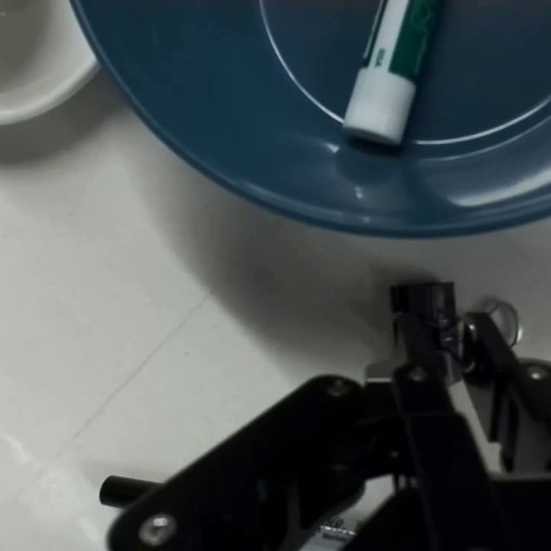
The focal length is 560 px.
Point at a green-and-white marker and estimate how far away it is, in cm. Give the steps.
Location: (375, 108)
Edges: (364, 57), (419, 74)
Span in the image = sqrt((419 - 364)**2 + (74 - 57)**2) = 58 px
Real span ~ 1.7 cm
Depth = focal length * real span / span in the image = 560 * 1.7 / 58 = 16.4 cm
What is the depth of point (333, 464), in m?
0.12
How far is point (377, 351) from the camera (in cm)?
18.9
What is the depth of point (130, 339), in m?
0.21
